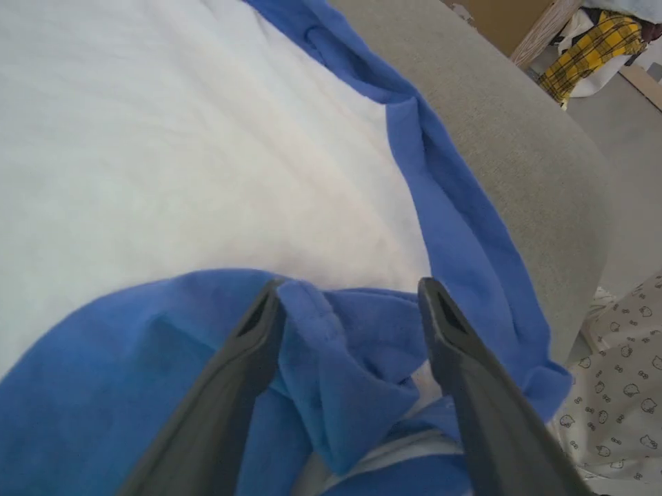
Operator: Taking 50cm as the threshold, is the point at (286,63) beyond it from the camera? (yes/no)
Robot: No.
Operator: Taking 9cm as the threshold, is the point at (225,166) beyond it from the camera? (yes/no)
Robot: Yes.
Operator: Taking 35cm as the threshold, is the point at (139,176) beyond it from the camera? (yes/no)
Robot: No.
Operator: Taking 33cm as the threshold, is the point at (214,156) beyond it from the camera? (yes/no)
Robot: No.
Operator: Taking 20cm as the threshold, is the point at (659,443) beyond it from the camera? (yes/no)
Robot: Yes.
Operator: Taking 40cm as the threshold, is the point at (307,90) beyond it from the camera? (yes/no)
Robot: No.
